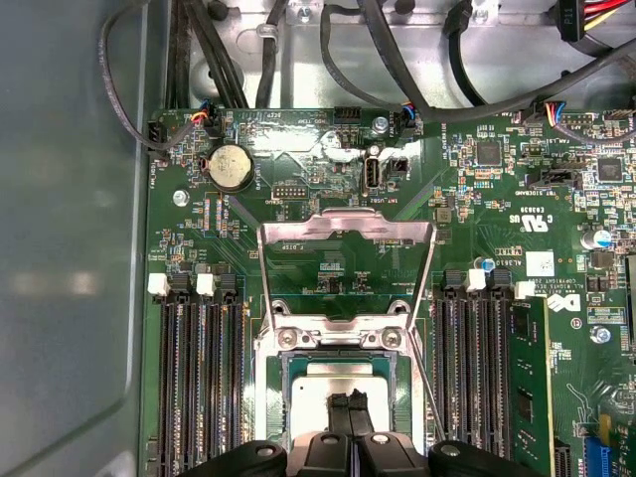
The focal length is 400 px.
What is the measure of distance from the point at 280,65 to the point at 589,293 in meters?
0.19

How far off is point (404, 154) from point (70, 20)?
0.463ft

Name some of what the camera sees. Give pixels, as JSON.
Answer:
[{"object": "cpu cover", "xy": [343, 227]}]

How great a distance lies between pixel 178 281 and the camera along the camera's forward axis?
165 millimetres

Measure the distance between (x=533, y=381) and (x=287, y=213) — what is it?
0.12m

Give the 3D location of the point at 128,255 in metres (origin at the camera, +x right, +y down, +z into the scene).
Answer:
(-0.083, 0.005, 0.174)

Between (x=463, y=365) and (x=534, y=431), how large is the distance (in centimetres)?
3.6

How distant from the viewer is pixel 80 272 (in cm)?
13.9

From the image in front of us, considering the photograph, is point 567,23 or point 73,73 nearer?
point 73,73

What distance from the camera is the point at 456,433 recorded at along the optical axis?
0.17m

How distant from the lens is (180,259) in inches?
7.23

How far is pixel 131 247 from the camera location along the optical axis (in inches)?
6.96

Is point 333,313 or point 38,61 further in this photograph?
point 333,313

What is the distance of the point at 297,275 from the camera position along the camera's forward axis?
18.3 cm

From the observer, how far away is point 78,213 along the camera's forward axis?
137mm

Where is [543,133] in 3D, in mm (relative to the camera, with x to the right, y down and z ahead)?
(109, -53, 188)

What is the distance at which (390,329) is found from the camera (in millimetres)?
175
